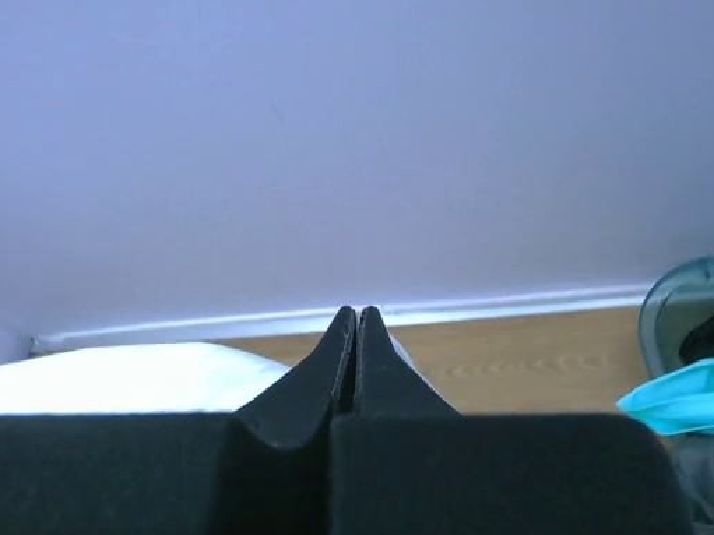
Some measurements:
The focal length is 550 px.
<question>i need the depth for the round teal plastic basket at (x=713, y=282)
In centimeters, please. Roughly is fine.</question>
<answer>50 centimeters</answer>
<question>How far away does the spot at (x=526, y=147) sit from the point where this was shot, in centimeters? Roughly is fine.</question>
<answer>44 centimeters</answer>
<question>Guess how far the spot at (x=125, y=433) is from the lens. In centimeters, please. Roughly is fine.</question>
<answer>3 centimeters</answer>
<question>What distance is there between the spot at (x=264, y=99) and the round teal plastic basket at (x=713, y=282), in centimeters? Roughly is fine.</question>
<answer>44 centimeters</answer>
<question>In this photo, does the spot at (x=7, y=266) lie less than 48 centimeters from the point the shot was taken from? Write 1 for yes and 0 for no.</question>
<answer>0</answer>
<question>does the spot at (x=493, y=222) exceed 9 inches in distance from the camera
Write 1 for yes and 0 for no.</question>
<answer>1</answer>
